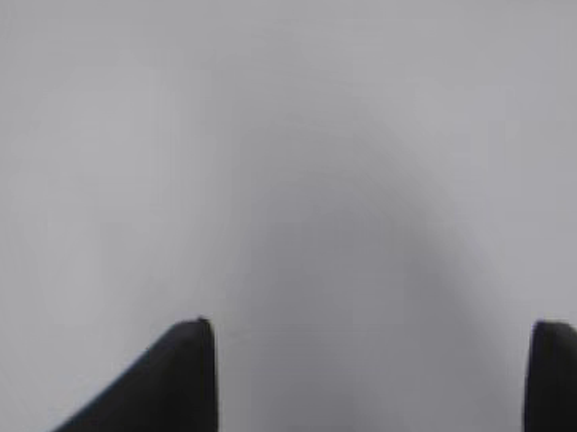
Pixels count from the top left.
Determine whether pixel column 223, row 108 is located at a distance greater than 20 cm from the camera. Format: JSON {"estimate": true}
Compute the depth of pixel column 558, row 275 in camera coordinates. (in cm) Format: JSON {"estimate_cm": 31.8}
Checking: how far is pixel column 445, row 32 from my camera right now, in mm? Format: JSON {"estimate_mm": 324}
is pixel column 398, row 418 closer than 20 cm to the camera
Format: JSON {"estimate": false}
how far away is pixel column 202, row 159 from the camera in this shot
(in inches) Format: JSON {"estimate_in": 12.4}
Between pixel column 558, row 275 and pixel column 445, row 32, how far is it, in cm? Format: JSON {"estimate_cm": 11.2}
